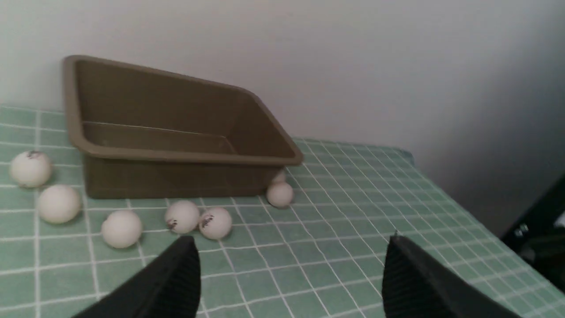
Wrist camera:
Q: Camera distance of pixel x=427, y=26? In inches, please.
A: The camera is 31.4 in from pixel x=427, y=26.
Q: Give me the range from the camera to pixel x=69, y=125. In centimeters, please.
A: About 41.4 cm from the camera.
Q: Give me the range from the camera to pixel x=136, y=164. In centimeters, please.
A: 43.8 cm from the camera.
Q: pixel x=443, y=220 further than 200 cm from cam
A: No
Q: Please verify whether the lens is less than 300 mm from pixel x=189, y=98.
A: No
